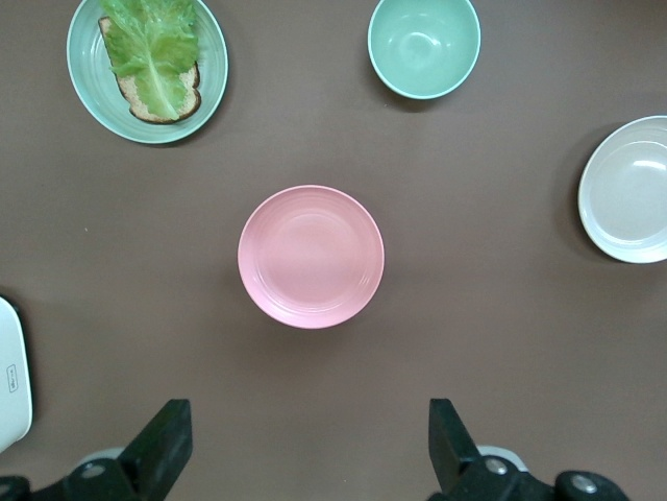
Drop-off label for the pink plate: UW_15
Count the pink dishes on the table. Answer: One pink dish
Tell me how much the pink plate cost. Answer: Can't tell from the photo
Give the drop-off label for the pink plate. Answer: UW_15
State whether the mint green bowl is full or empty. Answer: It's empty
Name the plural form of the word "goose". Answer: The plural of "goose" is "geese".
Is the breadth of the pink plate located at (312,256) smaller than 33 cm? Answer yes or no. Answer: yes
